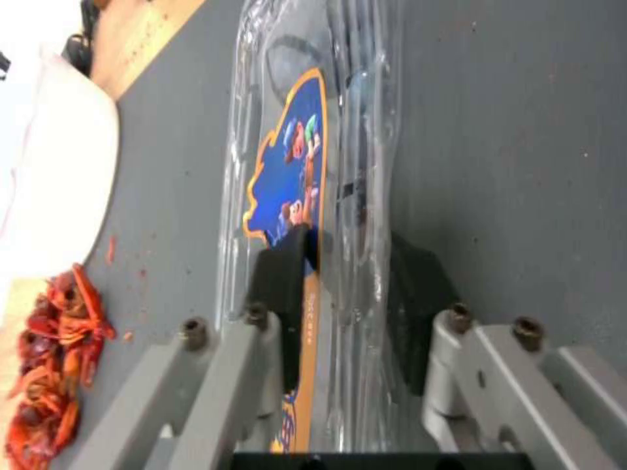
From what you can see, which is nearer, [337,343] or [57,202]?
[337,343]

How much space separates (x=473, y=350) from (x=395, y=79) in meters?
0.106

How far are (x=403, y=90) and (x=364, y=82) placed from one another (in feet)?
0.065

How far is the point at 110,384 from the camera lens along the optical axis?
0.306 m

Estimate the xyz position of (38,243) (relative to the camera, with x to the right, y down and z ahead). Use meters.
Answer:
(-0.288, 0.004, 0.323)

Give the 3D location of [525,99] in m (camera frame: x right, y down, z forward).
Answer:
(0.082, -0.041, 0.122)

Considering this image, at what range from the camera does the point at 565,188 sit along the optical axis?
110 mm

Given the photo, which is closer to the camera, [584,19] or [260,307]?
[260,307]

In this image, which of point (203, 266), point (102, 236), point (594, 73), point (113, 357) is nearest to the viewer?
point (594, 73)

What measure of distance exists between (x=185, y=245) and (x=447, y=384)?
0.227m

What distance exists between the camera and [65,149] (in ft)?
1.064

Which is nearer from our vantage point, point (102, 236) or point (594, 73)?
point (594, 73)

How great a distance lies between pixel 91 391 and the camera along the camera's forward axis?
0.327 meters

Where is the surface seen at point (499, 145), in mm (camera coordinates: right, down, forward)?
(74, -28, 125)

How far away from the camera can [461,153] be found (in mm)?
134

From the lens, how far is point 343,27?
158 mm

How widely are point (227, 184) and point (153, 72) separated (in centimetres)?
23.1

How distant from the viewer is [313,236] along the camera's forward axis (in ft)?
0.464

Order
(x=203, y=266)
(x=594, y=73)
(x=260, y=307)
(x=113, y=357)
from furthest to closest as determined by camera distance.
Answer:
(x=113, y=357) > (x=203, y=266) > (x=594, y=73) > (x=260, y=307)

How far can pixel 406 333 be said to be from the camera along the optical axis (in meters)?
0.094

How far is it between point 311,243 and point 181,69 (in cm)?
26.6

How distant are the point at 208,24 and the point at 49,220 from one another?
224 millimetres

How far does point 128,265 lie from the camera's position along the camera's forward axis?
323 millimetres
